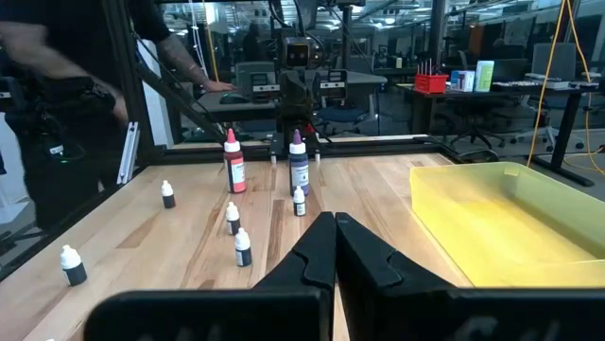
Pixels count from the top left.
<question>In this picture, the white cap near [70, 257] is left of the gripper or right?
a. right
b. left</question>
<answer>b.</answer>
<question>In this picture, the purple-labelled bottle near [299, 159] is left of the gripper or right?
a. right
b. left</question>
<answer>b.</answer>
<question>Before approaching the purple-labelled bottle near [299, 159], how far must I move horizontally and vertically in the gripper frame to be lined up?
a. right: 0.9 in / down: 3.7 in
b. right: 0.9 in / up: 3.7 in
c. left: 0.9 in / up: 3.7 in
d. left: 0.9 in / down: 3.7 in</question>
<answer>d.</answer>
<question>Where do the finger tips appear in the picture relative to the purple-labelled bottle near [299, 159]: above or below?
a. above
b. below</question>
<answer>b.</answer>
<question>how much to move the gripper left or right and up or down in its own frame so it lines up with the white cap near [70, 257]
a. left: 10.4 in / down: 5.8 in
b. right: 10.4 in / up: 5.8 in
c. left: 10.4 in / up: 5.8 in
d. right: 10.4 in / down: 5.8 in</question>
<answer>a.</answer>
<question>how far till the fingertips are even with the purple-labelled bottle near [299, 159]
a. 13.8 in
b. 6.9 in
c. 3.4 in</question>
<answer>a.</answer>
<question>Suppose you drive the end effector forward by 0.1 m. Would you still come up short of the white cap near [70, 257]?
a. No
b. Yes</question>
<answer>b.</answer>
